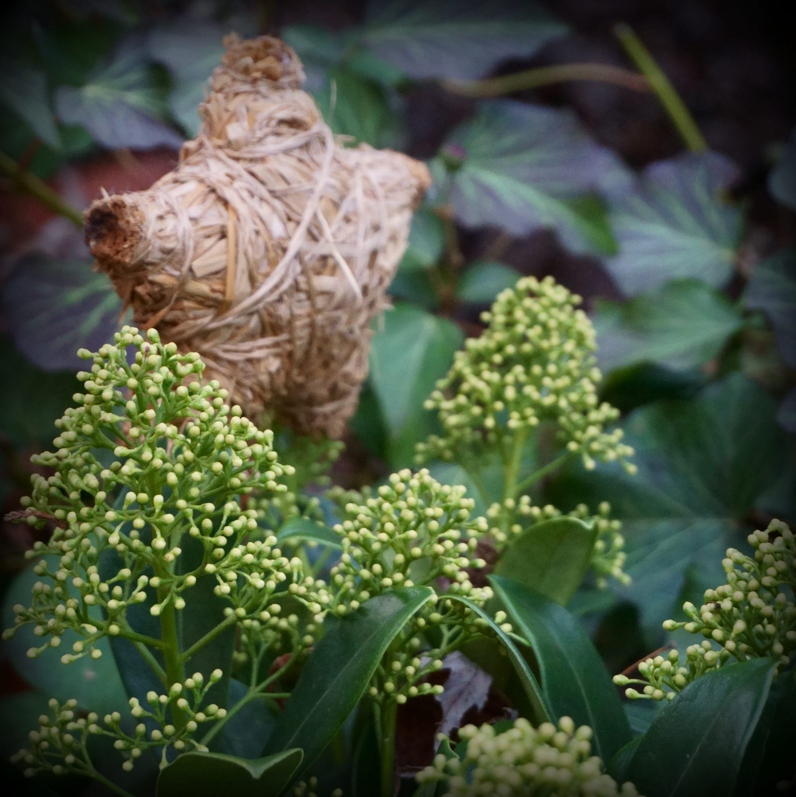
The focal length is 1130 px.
the ivy leaf at x=686, y=488 to the lobed leaf at x=527, y=171 straight line:
108 mm
gripper opening for the ivy leaf at x=686, y=488:
68 mm
the twine string wrapping at x=265, y=243 width, estimated:
83 mm
the green flower bud cluster at x=412, y=558 size along longest axis:
44 mm
the lobed leaf at x=527, y=171 measured width:
55 mm
the purple-tinged leaf at x=462, y=690 distance to camera:
230 mm
